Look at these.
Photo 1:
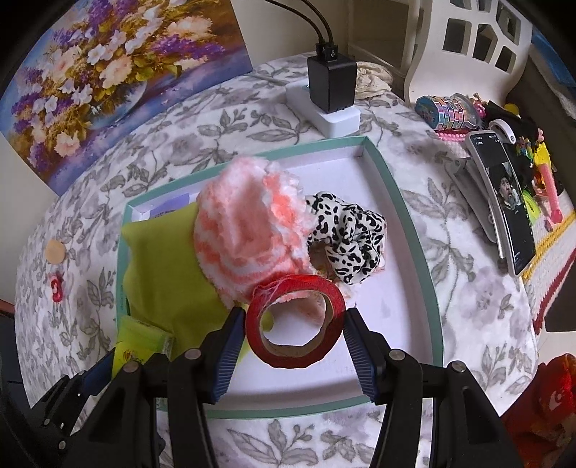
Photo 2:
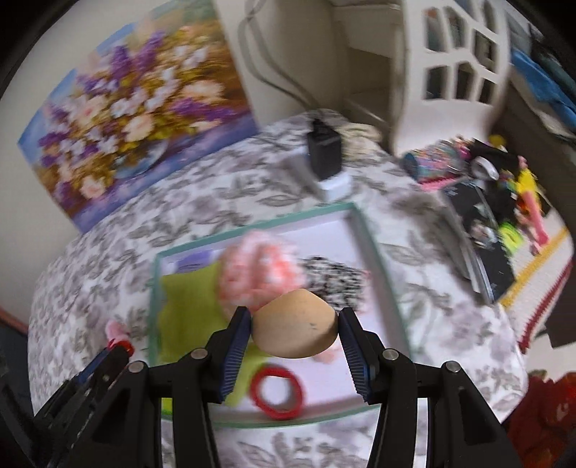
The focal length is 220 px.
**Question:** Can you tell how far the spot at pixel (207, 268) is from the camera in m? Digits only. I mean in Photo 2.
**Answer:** 0.226

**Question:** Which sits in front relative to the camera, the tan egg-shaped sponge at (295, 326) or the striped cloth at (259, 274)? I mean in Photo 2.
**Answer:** tan egg-shaped sponge

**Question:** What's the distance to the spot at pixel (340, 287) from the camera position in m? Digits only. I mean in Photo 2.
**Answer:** 0.193

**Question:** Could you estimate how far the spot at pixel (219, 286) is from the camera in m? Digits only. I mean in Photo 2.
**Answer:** 0.203

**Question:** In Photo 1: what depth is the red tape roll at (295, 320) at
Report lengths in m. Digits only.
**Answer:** 0.178

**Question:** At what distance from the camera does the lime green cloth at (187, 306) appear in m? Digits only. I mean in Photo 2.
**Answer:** 0.194

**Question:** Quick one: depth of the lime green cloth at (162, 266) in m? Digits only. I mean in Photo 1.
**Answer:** 0.139

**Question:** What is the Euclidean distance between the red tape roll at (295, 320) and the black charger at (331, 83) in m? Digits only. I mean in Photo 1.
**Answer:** 0.231

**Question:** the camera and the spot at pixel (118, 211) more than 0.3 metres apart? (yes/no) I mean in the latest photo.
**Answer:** Yes.

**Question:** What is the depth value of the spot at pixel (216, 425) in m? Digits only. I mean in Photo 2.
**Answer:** 0.167

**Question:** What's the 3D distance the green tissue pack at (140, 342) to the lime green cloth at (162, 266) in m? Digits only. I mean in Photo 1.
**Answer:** 0.060

